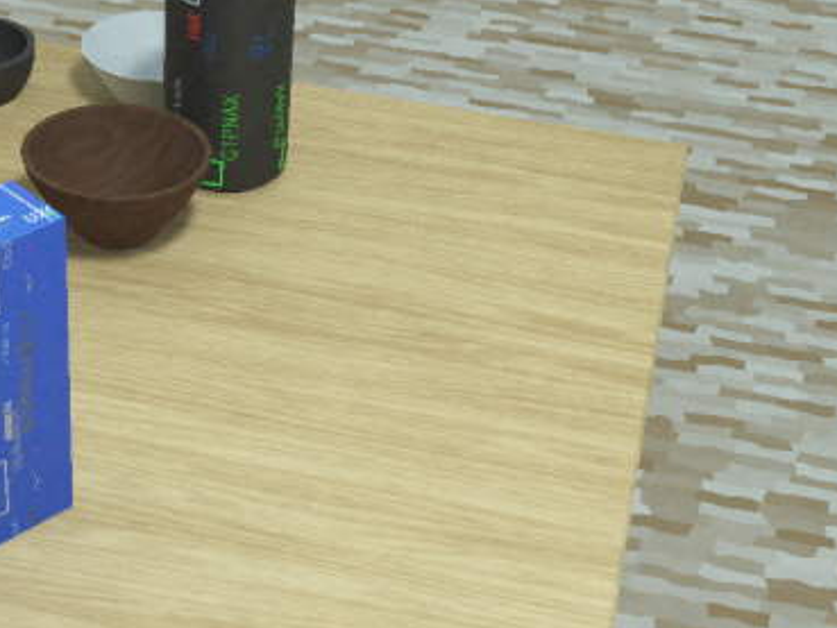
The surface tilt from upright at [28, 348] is 0 degrees.
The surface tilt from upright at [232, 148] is 0 degrees.
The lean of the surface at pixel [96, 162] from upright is 33 degrees.
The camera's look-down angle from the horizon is 34 degrees.
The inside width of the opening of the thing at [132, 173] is 8.6 cm.
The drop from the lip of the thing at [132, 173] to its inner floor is 4.1 cm.
